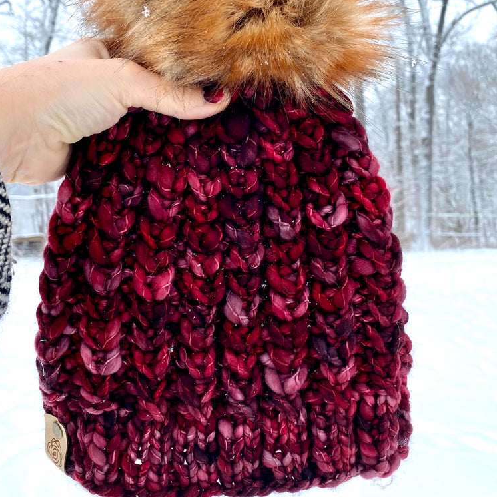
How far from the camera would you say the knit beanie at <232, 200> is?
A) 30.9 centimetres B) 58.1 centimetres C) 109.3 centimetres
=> A)
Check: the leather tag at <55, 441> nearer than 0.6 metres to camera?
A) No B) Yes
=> B)
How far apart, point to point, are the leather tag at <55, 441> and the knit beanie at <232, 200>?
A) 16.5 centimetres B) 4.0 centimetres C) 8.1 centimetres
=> A)
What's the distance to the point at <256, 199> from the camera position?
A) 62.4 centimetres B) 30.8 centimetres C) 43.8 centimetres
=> B)
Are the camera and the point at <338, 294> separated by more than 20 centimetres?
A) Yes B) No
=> A)
